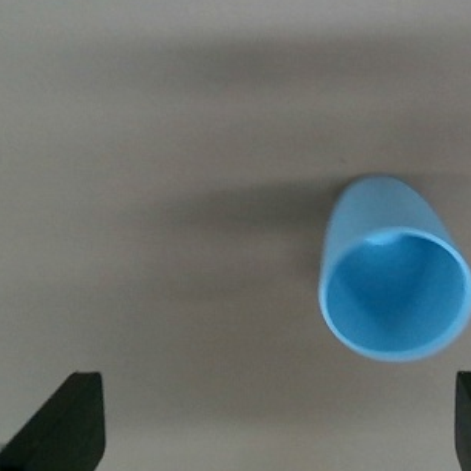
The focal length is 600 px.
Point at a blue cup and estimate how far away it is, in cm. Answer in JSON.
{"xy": [397, 283], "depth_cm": 38.7}
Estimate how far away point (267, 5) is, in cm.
34.3
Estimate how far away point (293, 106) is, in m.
0.367
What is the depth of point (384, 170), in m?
0.384
